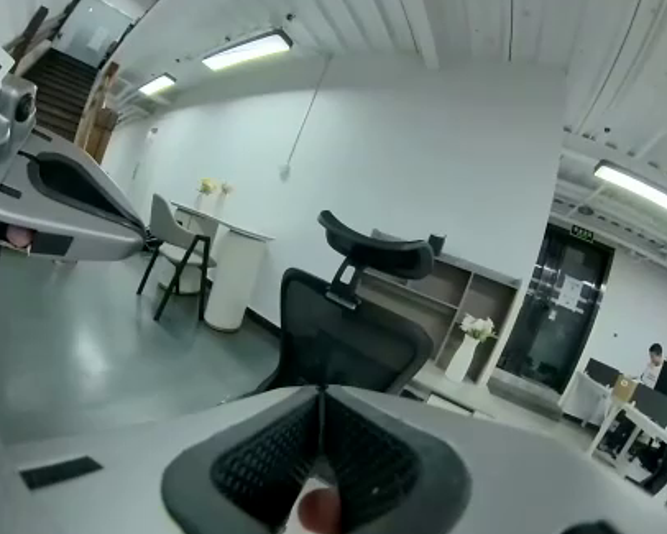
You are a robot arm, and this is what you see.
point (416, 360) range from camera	61.1 centimetres
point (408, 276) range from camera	67.9 centimetres
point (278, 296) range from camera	188.6 centimetres
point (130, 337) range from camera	110.5 centimetres
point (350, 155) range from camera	176.4 centimetres
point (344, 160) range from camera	178.4 centimetres
